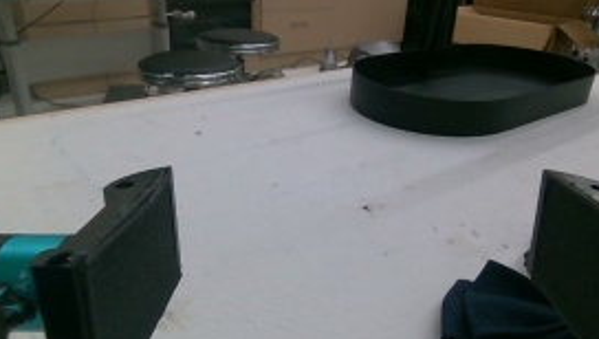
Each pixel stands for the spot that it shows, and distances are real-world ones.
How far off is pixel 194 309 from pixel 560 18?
6.791 ft

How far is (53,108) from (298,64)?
1488 millimetres

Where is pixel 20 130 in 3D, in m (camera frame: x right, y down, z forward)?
(-0.205, -0.028, 0.355)

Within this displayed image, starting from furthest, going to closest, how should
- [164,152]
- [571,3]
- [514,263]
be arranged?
[571,3] > [164,152] > [514,263]

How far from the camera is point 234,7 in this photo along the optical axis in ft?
8.772

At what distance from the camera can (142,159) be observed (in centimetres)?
31.9

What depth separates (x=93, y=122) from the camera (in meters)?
0.380

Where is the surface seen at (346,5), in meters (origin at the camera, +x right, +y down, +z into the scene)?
(0.320, -1.105, 3.224)

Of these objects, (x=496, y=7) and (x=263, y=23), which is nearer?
(x=496, y=7)

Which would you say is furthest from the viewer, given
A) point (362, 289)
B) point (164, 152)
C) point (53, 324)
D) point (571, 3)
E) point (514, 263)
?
point (571, 3)

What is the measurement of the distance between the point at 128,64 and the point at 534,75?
1734 millimetres

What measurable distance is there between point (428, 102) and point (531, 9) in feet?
6.125

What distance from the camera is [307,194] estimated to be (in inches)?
11.17

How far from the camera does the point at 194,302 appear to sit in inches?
7.71

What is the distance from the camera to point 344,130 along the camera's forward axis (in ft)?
1.258

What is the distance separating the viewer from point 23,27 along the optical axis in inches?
87.61

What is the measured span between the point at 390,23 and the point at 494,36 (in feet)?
5.553

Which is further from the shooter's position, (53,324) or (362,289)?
(362,289)

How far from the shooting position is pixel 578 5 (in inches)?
70.44

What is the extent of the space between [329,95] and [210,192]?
0.223 metres

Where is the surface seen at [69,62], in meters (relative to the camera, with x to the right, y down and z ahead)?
(-0.847, -0.393, 1.774)

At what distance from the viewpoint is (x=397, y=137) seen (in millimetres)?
375

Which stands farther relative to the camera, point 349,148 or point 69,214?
point 349,148
